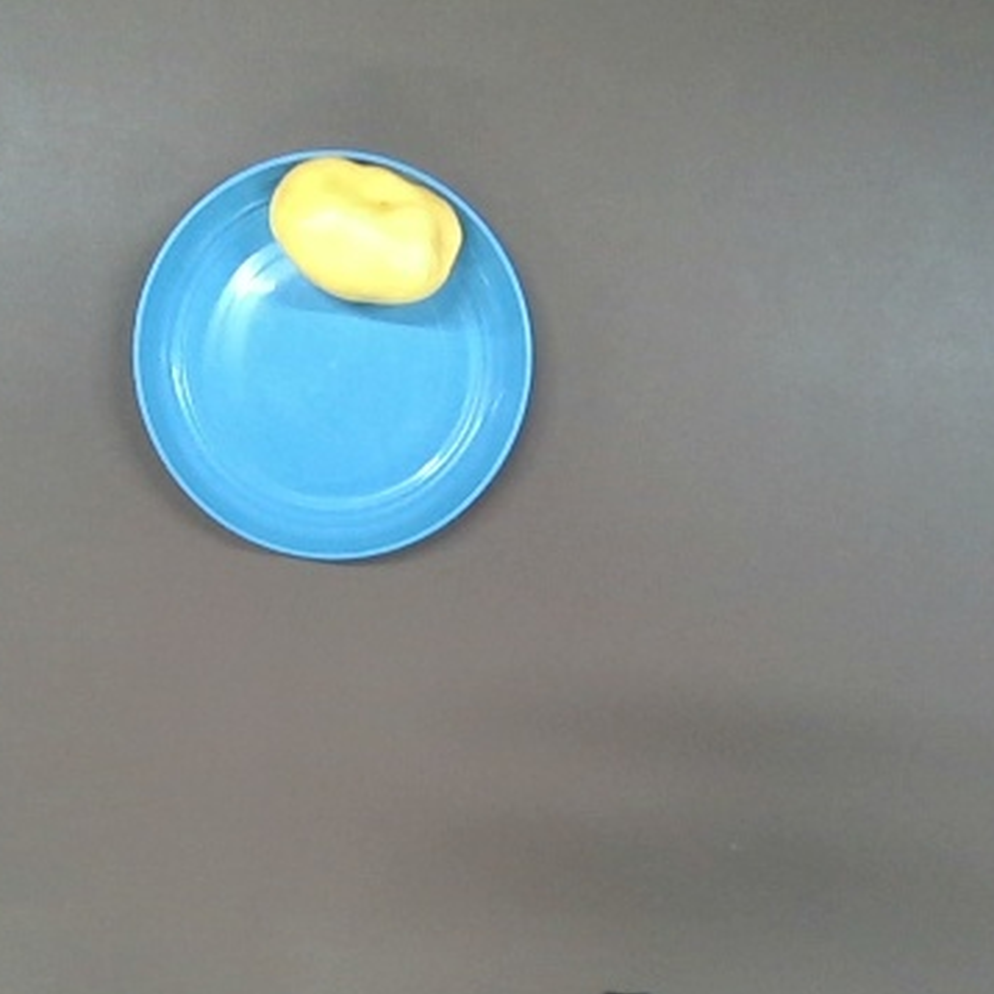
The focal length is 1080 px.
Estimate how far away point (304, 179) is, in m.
0.50
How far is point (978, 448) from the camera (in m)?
0.57
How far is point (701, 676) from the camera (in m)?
0.60
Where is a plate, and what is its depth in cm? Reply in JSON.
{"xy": [331, 412], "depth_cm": 56.0}
